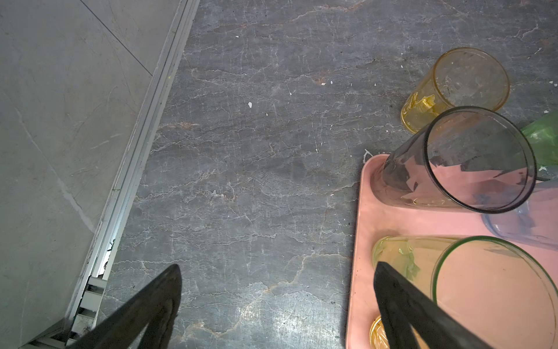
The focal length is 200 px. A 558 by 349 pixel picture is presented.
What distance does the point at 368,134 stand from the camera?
0.31 metres

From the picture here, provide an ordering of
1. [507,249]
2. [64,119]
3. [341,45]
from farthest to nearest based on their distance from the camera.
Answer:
[341,45]
[64,119]
[507,249]

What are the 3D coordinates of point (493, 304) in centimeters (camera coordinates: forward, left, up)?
(16.4, -18.0, -10.9)

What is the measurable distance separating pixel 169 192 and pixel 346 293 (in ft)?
0.96

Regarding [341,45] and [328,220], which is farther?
[341,45]

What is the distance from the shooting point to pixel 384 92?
1.070 feet

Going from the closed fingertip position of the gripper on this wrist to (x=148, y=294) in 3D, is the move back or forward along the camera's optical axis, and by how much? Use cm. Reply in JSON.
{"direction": "back", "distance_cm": 2.1}

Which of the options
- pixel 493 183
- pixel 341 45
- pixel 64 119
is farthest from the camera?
pixel 341 45

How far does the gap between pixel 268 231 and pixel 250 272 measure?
5.7 cm

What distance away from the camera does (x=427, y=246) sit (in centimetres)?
16.5

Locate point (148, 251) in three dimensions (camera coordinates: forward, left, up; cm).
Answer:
(28.9, 19.4, -11.8)

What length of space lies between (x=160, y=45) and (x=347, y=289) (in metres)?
0.55

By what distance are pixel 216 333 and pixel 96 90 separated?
0.38 meters

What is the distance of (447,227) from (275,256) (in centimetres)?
24.3

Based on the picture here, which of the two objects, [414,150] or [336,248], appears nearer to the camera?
[414,150]

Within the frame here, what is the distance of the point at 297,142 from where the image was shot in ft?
1.03

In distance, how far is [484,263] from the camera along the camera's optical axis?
0.16 meters

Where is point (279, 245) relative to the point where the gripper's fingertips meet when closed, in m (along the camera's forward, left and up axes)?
(0.187, -0.001, -0.056)

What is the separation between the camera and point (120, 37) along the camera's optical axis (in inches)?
13.02

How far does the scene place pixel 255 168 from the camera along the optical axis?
1.010ft

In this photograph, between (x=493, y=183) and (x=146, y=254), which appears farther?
(x=146, y=254)

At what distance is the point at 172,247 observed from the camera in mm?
288

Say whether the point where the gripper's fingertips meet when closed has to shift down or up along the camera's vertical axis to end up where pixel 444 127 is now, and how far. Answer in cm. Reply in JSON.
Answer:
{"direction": "up", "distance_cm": 8.4}

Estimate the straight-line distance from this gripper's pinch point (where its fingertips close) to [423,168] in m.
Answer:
0.14

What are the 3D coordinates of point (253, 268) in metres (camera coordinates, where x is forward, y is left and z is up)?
(0.276, 0.035, -0.135)

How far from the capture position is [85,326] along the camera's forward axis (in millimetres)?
285

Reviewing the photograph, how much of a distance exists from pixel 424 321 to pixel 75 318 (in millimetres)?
449
